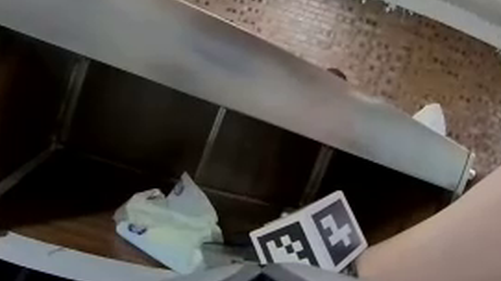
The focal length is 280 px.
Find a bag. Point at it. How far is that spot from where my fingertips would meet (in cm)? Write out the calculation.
Where the fingertips would meet: at (262, 259), depth ≈ 11.0 cm
Bag: at (165, 222), depth ≈ 37.3 cm
Ahead = object depth - fingertip depth = 37.3 - 11.0 = 26.3 cm
Right of the fingertips ≈ -11.6 cm
Down from the fingertips ≈ 7.5 cm
Total distance = sqrt(ahead^2 + right^2 + down^2) = sqrt(26.3^2 + (-11.6)^2 + 7.5^2) = 29.7 cm
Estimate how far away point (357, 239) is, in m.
0.244
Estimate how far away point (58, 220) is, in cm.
33.6
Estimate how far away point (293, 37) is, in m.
2.442
